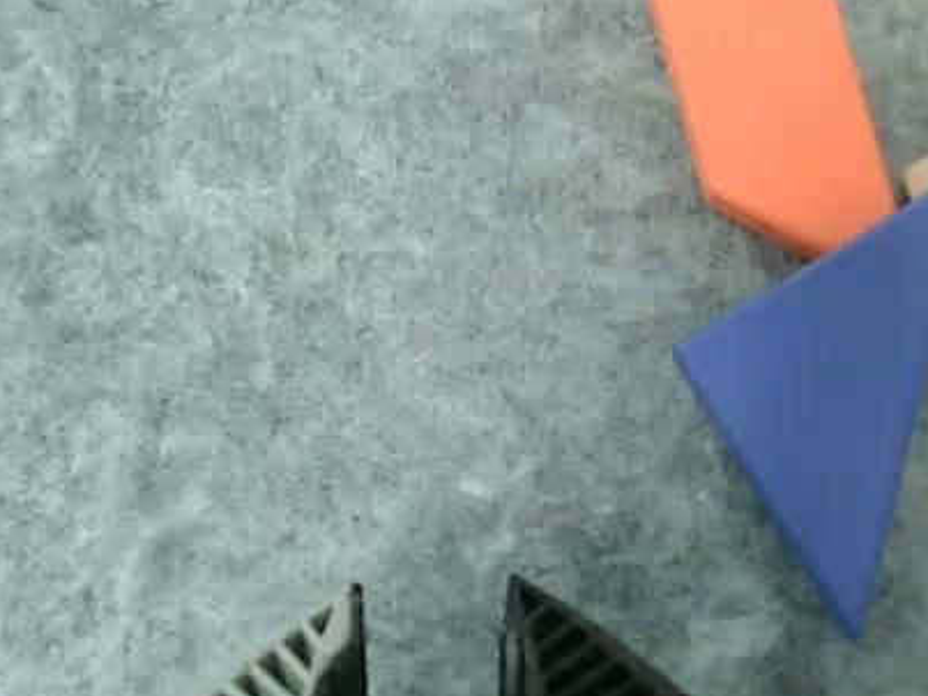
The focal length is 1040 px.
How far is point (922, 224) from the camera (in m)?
0.143
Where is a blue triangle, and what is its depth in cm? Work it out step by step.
Pixel: (807, 379)
Edge pixels: (681, 346), (918, 405)
Size in the image = sqrt((918 - 681)^2 + (405 - 346)^2) = 244 px
True size ≈ 3.3 cm
Depth = focal length * true size / size in the image = 1040 * 3.3 / 244 = 14.1 cm
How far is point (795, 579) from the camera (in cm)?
15.0
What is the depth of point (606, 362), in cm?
15.9
